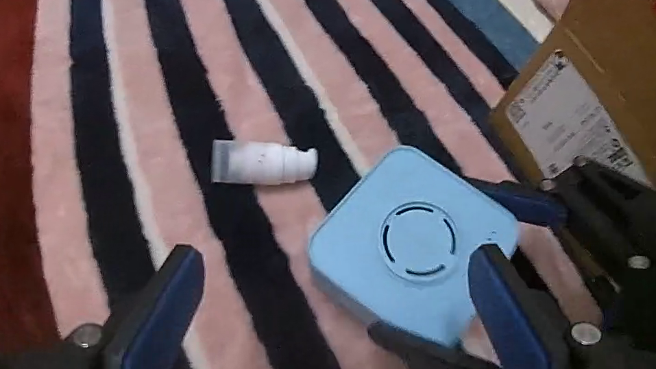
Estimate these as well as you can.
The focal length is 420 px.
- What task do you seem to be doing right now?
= Picking up or moving a light blue device
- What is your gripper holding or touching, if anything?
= Your gripper's fingers appear to be around a light blue, rounded square device with a circle on top.
- The length of the small white bottle at (x=263, y=162) is what (cm)?
= 6.3
- How far should the jaws open to grab the small white bottle at (x=263, y=162) (cm)?
= 2.6
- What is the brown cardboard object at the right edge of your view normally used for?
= Packing or shipping goods
